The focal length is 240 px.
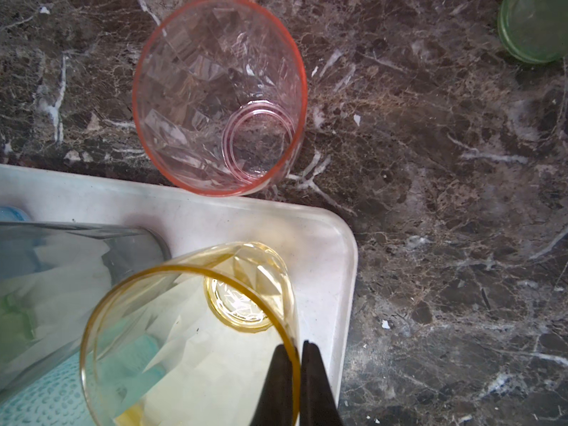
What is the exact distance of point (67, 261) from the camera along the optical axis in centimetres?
12.4

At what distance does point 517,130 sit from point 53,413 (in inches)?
13.61

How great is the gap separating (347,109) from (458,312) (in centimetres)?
17.6

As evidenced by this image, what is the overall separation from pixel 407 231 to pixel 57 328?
22.0cm

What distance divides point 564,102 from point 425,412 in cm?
24.8

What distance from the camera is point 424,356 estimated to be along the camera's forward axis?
7.45 inches

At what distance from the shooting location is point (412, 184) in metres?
0.186

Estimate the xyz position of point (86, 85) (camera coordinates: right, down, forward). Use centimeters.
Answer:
(-17.5, -10.6, 22.2)

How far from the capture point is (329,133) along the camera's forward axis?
194 mm

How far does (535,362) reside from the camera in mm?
177

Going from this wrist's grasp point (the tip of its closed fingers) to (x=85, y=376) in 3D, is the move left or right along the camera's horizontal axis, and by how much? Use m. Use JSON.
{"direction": "left", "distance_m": 0.078}

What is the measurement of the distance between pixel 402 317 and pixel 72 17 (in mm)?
373

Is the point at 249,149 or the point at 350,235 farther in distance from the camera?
the point at 249,149

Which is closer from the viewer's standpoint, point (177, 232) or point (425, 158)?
point (425, 158)

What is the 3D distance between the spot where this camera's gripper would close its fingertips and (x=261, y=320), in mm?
88

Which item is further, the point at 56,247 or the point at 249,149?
the point at 249,149

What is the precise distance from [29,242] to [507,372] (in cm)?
32.2

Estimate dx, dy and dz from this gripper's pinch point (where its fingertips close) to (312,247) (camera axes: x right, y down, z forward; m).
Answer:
(0.020, -0.026, 0.101)

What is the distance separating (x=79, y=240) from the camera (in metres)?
0.139

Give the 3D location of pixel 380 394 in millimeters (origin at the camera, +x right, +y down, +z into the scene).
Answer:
(81, 143, 195)

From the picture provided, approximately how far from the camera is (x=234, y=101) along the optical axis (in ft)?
0.661

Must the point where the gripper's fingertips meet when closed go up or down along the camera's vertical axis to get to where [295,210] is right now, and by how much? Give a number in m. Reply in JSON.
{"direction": "up", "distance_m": 0.054}

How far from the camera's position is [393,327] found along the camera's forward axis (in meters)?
0.192

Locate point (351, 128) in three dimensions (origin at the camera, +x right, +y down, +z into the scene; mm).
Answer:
(54, -63, 192)

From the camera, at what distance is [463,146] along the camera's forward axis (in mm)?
180
